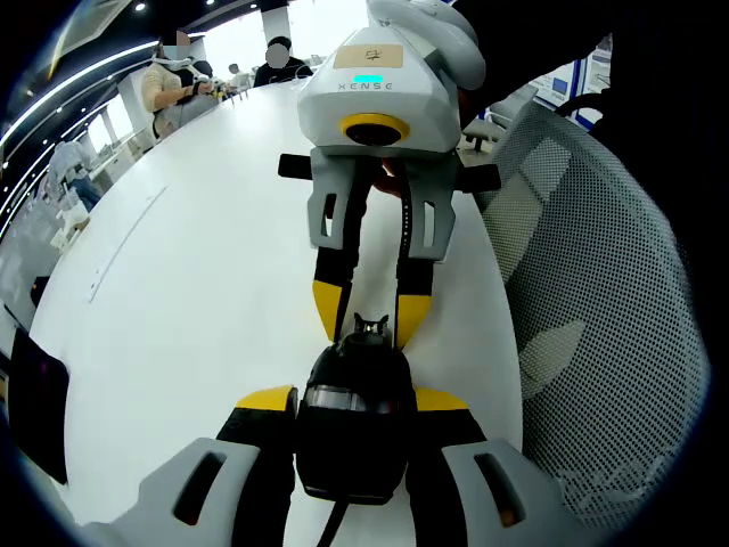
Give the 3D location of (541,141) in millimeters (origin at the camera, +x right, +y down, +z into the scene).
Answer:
(207, -153, 182)

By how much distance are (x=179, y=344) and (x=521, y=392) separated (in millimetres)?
306

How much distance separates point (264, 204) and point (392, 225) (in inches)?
6.59

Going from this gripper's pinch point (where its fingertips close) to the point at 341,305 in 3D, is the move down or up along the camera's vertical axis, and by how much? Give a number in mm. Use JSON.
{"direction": "up", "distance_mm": 39}

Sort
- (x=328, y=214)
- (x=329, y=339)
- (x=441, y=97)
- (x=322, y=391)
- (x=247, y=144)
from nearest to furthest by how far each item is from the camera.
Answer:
1. (x=441, y=97)
2. (x=322, y=391)
3. (x=328, y=214)
4. (x=329, y=339)
5. (x=247, y=144)

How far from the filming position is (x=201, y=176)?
14.74 inches

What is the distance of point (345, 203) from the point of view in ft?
0.468

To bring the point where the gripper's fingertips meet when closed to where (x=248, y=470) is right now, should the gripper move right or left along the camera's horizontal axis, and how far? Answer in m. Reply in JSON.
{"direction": "left", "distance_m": 0.033}

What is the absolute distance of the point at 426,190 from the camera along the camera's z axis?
0.428 feet

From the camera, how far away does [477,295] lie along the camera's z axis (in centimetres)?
19.9

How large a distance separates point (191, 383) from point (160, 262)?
18.6 centimetres

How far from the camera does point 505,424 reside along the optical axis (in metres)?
0.133

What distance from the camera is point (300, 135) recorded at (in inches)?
17.04

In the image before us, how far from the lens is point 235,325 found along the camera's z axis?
188 mm

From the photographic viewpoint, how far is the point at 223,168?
37.7cm

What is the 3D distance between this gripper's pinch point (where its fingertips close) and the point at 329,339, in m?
0.066

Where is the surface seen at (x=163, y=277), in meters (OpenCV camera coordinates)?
(-0.241, 0.000, 0.225)

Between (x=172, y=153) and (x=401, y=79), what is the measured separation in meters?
0.865

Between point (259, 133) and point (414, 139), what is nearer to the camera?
point (414, 139)

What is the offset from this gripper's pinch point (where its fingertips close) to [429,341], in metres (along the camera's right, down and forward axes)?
(0.052, -0.008, 0.064)

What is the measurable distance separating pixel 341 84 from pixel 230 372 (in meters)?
0.198

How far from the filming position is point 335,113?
7.4cm

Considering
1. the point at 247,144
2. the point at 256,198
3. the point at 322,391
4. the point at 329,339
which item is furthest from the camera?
the point at 247,144

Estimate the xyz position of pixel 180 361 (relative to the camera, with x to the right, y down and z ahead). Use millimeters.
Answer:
(-163, 77, 165)

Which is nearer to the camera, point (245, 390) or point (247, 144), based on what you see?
point (245, 390)

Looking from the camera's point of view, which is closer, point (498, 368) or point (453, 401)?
point (453, 401)

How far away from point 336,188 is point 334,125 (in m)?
0.058
